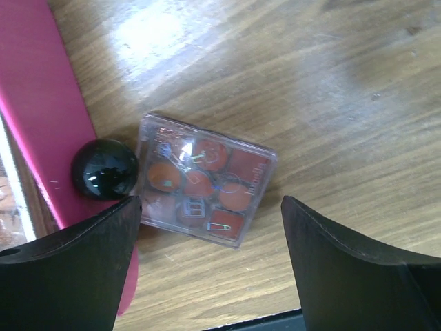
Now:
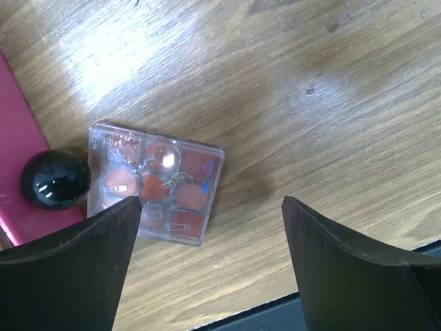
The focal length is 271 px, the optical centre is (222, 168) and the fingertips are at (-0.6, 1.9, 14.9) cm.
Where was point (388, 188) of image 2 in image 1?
out of view
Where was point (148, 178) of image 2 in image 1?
[195, 175]
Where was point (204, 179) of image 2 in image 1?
[252, 181]
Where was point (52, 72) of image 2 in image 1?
[108, 59]
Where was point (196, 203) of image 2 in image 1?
[239, 204]
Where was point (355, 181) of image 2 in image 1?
[409, 196]
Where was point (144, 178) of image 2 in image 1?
[190, 175]
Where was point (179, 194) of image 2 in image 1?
[224, 194]
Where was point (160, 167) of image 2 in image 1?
[208, 165]
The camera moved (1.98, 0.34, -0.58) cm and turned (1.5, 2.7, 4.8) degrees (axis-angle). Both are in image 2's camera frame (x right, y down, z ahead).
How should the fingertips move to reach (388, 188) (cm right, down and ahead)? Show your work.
In image 1: out of view, so can't triangulate
Estimated depth: about 16.5 cm
Right of the camera: about 10.3 cm
Down from the camera: about 1.2 cm
Offset = (right, down, depth) - fingertips = (10.3, 1.2, 16.5) - (-0.6, 1.9, 14.9) = (10.9, -0.7, 1.6) cm
If I closed now, would that point be between the fingertips? no
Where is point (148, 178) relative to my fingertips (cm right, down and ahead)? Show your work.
In image 1: (195, 175)
Lens distortion: small
With the camera's turn undone = (195, 175) rotated by (-1.5, -2.7, -4.8) degrees = (183, 185)
Disparity in x = 183 - 148 = 35 px
Pixels from centre = 183 - 222 = -39 px
Depth = (focal length * move right - pixels from centre * move ahead) / disparity = (271 * 1.98 - (-39) * (-0.58)) / 35 = (536.58 - 22.62) / 35 = 513.96 / 35 = 14.7 cm
Right of the camera = (x - centre x) * depth / focal length = (148 - 222) * 14.7 / 271 = -4.0 cm
Down from the camera = (y - centre y) * depth / focal length = (178 - 168) * 14.7 / 271 = 0.5 cm
Offset = (right, down, depth) - fingertips = (-4.0, 0.5, 14.7) - (-0.6, 1.9, 14.9) = (-3.4, -1.4, -0.2) cm
If I closed now, would that point be between the fingertips? maybe
